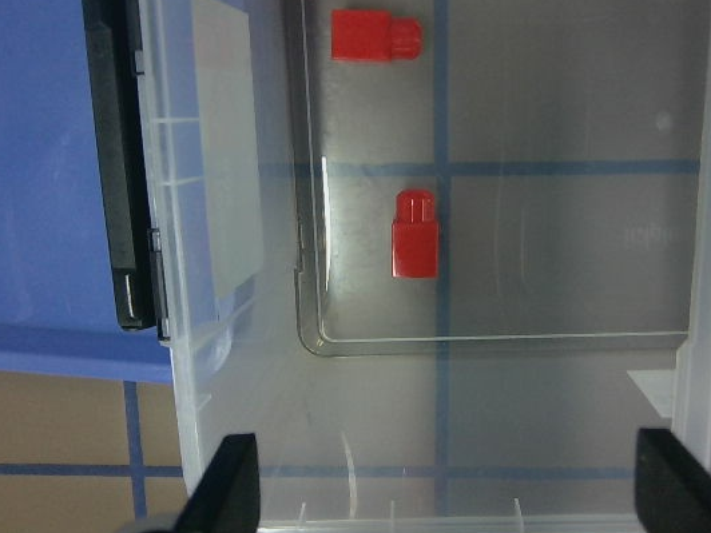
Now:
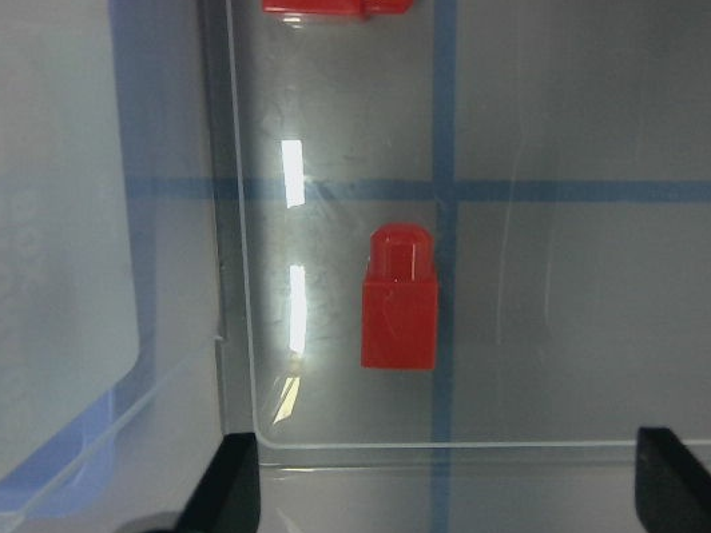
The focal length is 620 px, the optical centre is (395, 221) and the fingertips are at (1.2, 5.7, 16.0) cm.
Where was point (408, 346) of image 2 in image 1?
[421, 262]
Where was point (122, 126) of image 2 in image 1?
[256, 130]
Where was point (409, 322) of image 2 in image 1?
[421, 247]
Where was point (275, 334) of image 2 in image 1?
[334, 264]
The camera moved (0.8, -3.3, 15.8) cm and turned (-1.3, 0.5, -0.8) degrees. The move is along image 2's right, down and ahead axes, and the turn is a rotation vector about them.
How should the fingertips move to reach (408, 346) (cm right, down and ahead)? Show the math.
In image 1: (421, 262)
Lens distortion: small
Without the rotation = (421, 262) rotated by (1.3, -0.5, 0.8) degrees = (415, 248)
Shift in y = 248 - 346 = -98 px
Pixels from centre = 248 - 221 = 27 px
Depth = (focal length * move down - pixels from centre * move ahead) / shift = (620 * (-3.3) - 27 * 15.8) / (-98) = (-2046 - 426.6) / (-98) = -2472.6 / (-98) = 25.2 cm
Right of the camera = (x - centre x) * depth / focal length = (408 - 395) * 25.2 / 620 = 0.5 cm
Down from the camera = (y - centre y) * depth / focal length = (346 - 221) * 25.2 / 620 = 5.1 cm
From the fingertips = (right, down, depth) - fingertips = (0.5, 5.1, 25.2) - (1.2, 5.7, 16.0) = (-0.7, -0.6, 9.2) cm
Between the fingers? no
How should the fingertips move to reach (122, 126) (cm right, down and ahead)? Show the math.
In image 1: (256, 130)
Lens distortion: small
Without the rotation = (256, 130) rotated by (1.3, -0.5, 0.8) degrees = (251, 113)
Shift in x = 251 - 122 = 129 px
Pixels from centre = 251 - 395 = -144 px
Depth = (focal length * move right - pixels from centre * move ahead) / shift = (620 * 0.8 - (-144) * 15.8) / 129 = (496 - (-2275.2)) / 129 = 2771.2 / 129 = 21.5 cm
Right of the camera = (x - centre x) * depth / focal length = (122 - 395) * 21.5 / 620 = -9.5 cm
Down from the camera = (y - centre y) * depth / focal length = (126 - 221) * 21.5 / 620 = -3.3 cm
From the fingertips = (right, down, depth) - fingertips = (-9.5, -3.3, 21.5) - (1.2, 5.7, 16.0) = (-10.7, -9.0, 5.5) cm
Between the fingers? no
